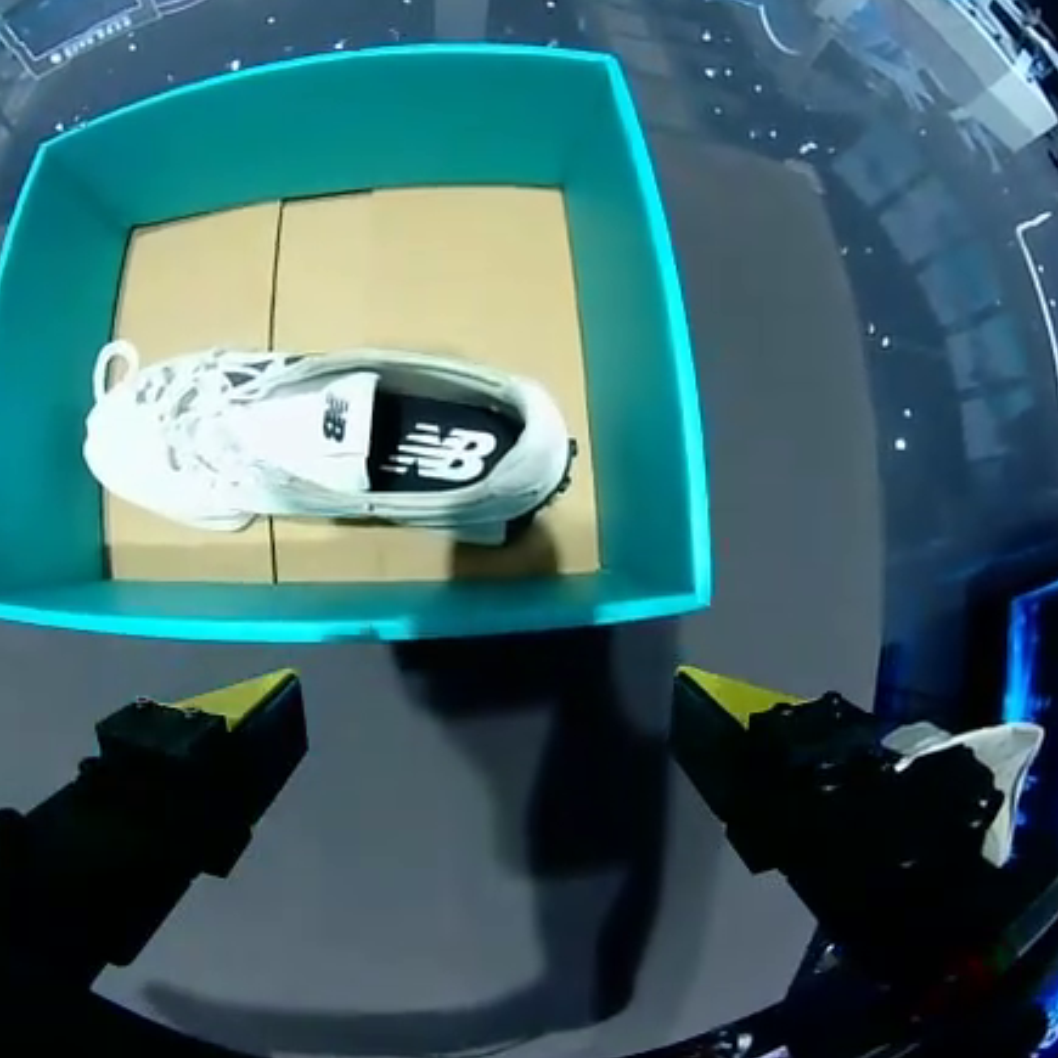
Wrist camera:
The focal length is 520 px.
[INFO] distant one of the insole, the shoe near (215, 439): the insole
[INFO] the shoe near (215, 439) real width: 7.3 centimeters
[INFO] depth to the teal shoebox near (453, 115): 25.5 centimeters
